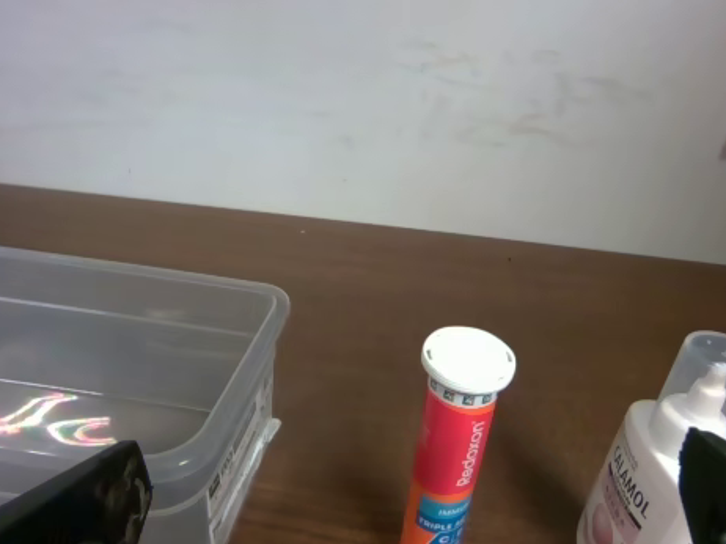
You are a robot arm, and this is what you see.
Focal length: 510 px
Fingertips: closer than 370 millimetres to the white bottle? Yep
